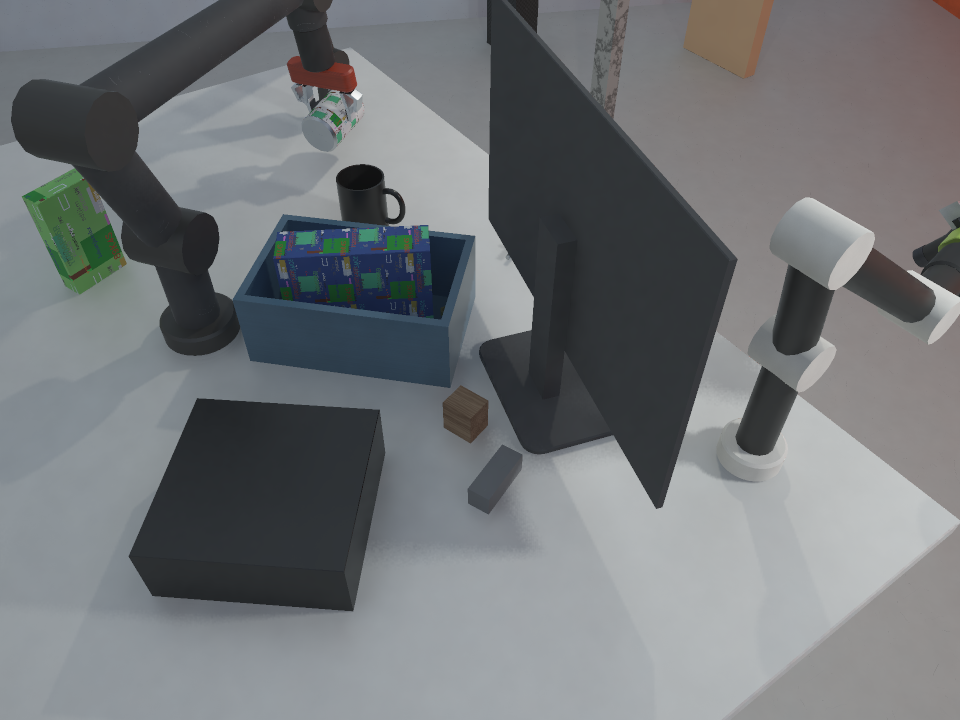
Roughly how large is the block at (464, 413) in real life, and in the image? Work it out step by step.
True size ≈ 6.8 cm
Endpoints: (444, 401), (486, 426)
Size in the image = √((486 - 444)² + (426 - 401)²) = 49 px
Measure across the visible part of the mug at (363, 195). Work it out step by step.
True size ≈ 9.4 cm
Endpoints: (339, 199), (396, 191)
Size in the image = √((396 - 339)² + (199 - 191)²) = 58 px
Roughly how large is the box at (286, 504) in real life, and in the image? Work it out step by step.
True size ≈ 24.6 cm
Endpoints: (155, 494), (373, 511)
Size in the image = √((373 - 155)² + (511 - 494)²) = 219 px
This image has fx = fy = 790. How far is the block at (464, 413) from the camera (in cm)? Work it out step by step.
Depth = focal length · true size / size in the image = 790 · 6.8 / 49 = 109.6 cm
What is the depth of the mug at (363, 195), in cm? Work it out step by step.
Depth = focal length · true size / size in the image = 790 · 9.4 / 58 = 128.0 cm
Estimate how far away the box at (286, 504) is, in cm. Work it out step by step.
Depth = focal length · true size / size in the image = 790 · 24.6 / 219 = 88.7 cm
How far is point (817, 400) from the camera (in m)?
2.227
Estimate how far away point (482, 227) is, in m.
1.395
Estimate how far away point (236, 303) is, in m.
1.084
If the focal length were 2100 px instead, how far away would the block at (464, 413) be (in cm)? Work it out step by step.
Depth = focal length · true size / size in the image = 2100 · 6.8 / 49 = 291.4 cm
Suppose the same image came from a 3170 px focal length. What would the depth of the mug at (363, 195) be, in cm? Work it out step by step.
Depth = focal length · true size / size in the image = 3170 · 9.4 / 58 = 513.8 cm
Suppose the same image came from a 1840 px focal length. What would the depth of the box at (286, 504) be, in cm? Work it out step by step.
Depth = focal length · true size / size in the image = 1840 · 24.6 / 219 = 206.7 cm
